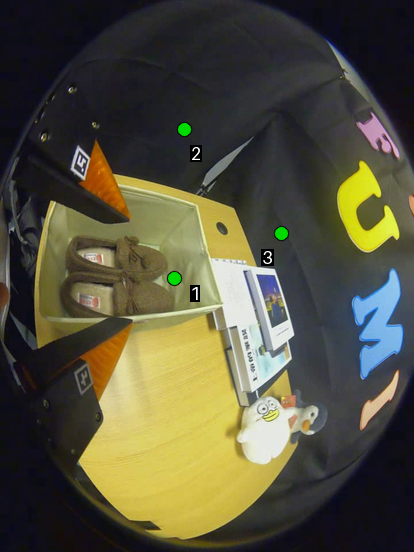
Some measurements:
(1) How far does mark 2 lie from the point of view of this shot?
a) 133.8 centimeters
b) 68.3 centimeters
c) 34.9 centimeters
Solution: b)
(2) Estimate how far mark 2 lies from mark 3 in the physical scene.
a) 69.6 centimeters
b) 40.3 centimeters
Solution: a)
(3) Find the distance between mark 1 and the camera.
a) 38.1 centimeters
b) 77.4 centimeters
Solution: a)
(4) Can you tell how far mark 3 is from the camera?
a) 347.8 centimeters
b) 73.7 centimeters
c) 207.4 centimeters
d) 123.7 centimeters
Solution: b)
